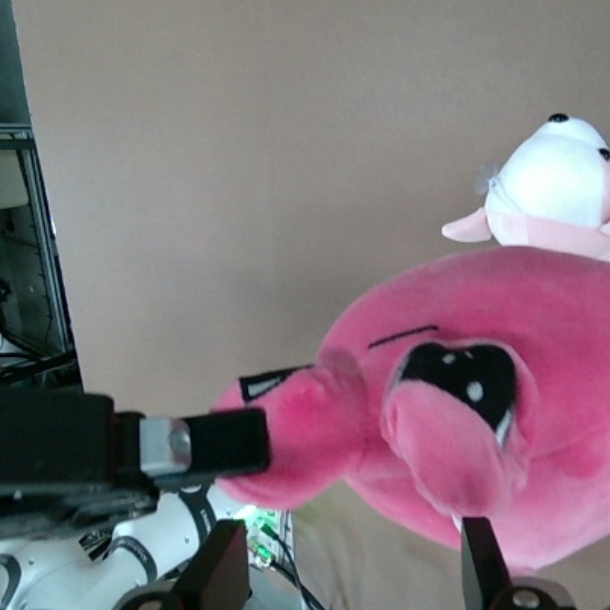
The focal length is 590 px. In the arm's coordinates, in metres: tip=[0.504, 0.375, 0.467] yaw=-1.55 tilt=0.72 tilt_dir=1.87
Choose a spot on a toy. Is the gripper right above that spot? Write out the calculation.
Toy: at (569, 403)
Spot straight below the gripper: (428, 486)
Error right in the picture ≈ 0.023 m
Error up in the picture ≈ 0.017 m
Picture right, in the arm's axes = (cos(yaw), sin(yaw)) = (cos(-1.55), sin(-1.55)) = (0.021, -1.000)
Picture up, in the arm's axes = (-sin(yaw), cos(yaw)) = (1.000, 0.021)
Move = error right · picture right + error up · picture up = 0.023 · (0.021, -1.000) + 0.017 · (1.000, 0.021) = (0.017, -0.023) m
Target = tip + move = (0.504, 0.375) + (0.017, -0.023) = (0.521, 0.352) m
Length of the move = √(0.017² + (-0.023)²) = 0.029 m
Lined up (within 0.02 m)? 0.029 ≥ 0.02, so no
